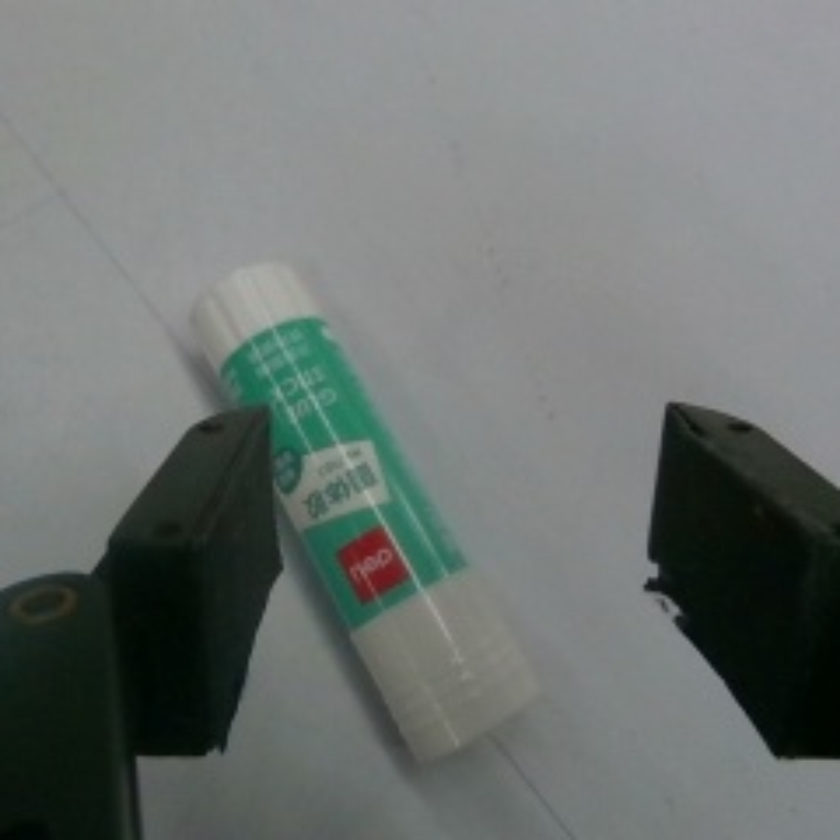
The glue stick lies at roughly 13.7 cm from the camera.
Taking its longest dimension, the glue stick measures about 9.6 cm.
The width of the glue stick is 2.4 cm.
